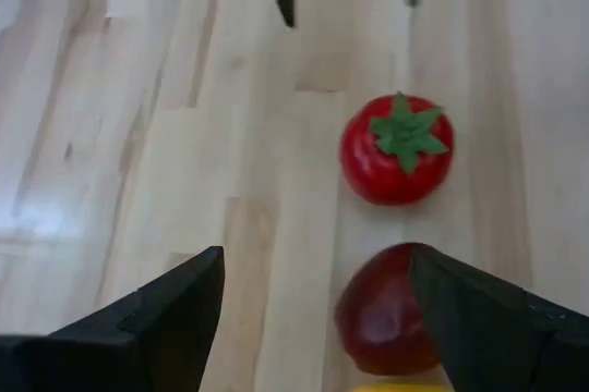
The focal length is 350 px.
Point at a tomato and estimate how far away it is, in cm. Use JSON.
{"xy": [396, 150], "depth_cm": 19.4}
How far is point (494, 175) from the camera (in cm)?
23.9
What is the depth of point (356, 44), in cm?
29.3
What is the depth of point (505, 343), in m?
0.066
